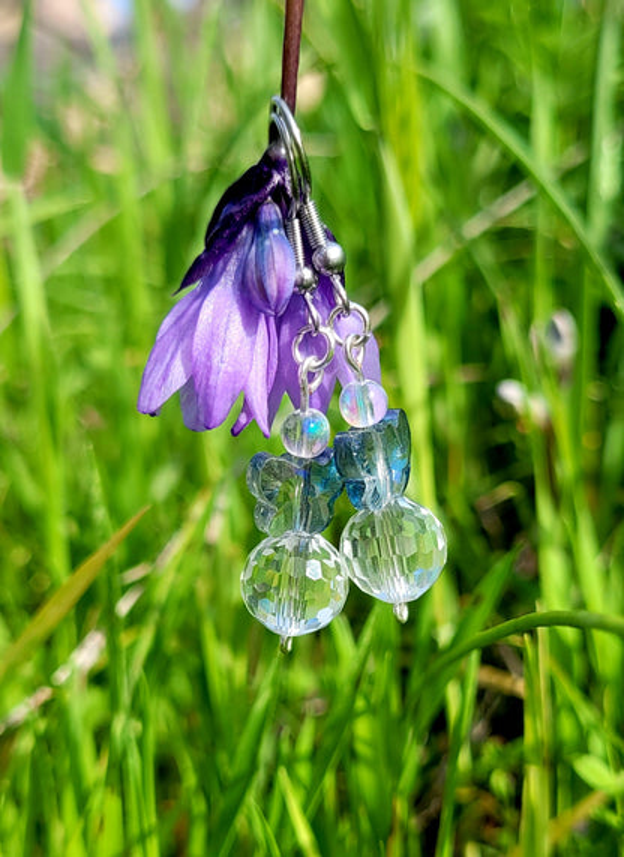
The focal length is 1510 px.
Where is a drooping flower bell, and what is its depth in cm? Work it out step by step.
Position in the image: (243, 314)
Edge pixels: (216, 425), (279, 149)
Size in the image = sqrt((279 - 216)**2 + (425 - 149)**2) = 283 px
True size ~ 2.7 cm
Depth = focal length * true size / size in the image = 1510 * 2.7 / 283 = 14.4 cm
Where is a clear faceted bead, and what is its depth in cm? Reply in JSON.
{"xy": [294, 583], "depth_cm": 14.1}
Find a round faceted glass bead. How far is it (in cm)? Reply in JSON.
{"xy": [395, 551], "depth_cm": 14.1}
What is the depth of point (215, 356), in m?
0.14
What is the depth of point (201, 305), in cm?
14.7
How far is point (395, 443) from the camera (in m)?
0.14
